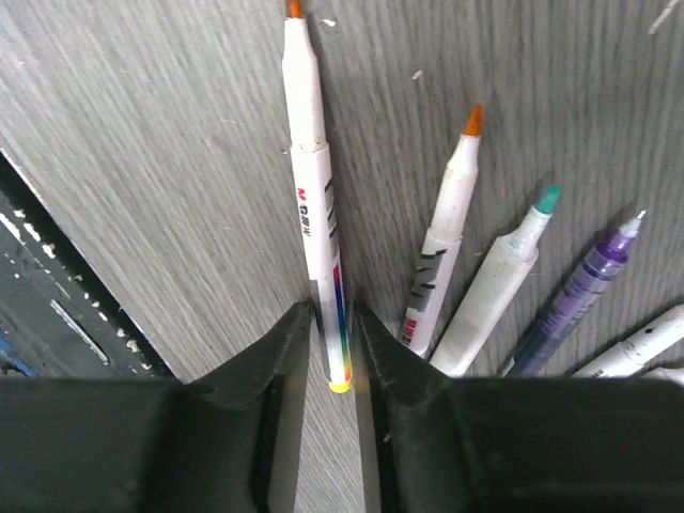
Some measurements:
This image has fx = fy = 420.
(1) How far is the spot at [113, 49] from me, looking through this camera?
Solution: The depth is 0.104 metres.
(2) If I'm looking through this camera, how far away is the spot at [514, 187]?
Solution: Around 0.114 metres.
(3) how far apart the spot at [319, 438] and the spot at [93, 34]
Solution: approx 0.185 metres
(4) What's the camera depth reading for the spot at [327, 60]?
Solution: Roughly 0.099 metres from the viewpoint.
